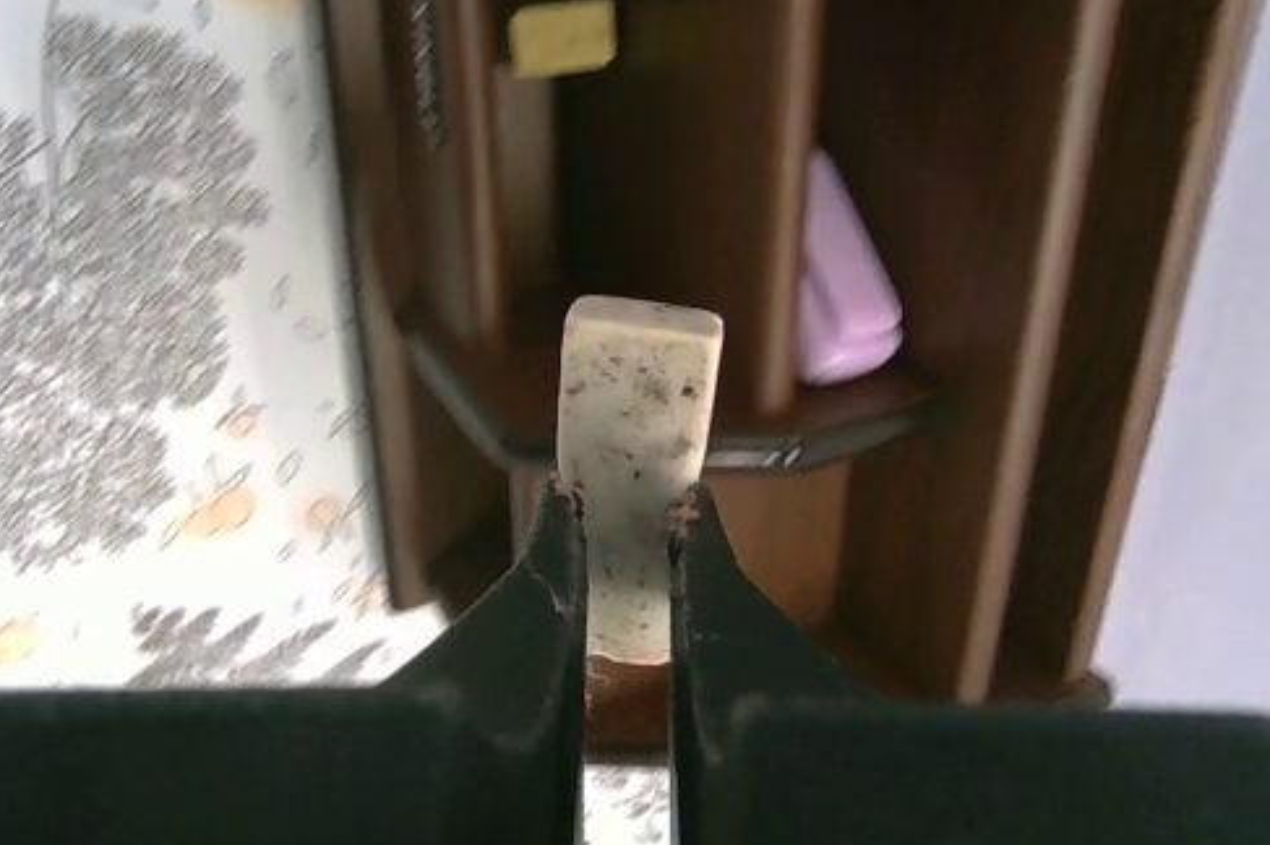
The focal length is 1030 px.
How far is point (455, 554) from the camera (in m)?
0.28
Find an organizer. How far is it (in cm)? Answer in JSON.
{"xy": [1000, 16], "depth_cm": 17.5}
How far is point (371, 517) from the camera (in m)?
0.29
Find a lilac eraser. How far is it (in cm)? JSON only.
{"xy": [848, 335], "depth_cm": 19.9}
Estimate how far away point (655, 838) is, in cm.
40.3
